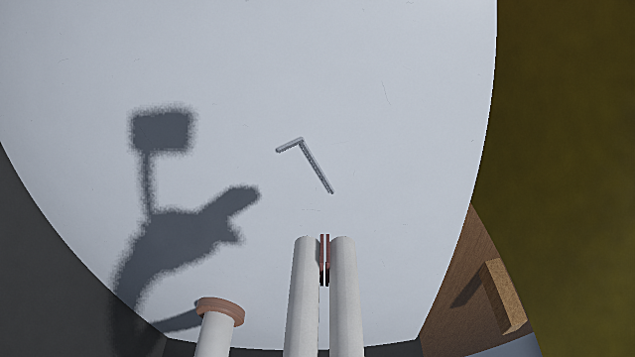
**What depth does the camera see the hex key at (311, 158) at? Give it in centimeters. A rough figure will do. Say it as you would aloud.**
Twenty-three centimetres.

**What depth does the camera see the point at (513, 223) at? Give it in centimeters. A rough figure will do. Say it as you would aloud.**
Sixty centimetres.

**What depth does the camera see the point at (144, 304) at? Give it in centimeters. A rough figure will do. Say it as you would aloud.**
Forty-five centimetres.

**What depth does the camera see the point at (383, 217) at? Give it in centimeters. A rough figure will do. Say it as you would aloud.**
Twenty-seven centimetres.

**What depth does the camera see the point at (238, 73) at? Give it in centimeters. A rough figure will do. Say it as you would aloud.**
Nineteen centimetres.

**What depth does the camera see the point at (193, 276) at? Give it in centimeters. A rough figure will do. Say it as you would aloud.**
Thirty-five centimetres.

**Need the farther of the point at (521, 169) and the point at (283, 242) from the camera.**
The point at (521, 169).

